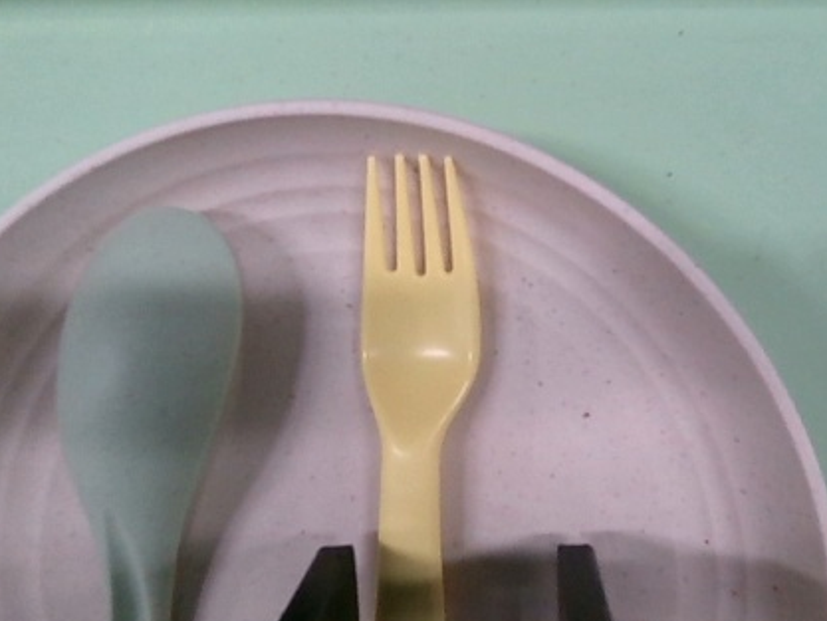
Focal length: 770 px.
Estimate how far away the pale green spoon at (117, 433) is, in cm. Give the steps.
True size ≈ 2.9 cm
Endpoints: (58, 421), (210, 454)
Size in the image = √((210 - 58)² + (454 - 421)²) = 156 px
Distance from the camera = focal length · true size / size in the image = 770 · 2.9 / 156 = 14.3 cm
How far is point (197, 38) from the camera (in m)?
0.173
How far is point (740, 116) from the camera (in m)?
0.162
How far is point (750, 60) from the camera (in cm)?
16.2
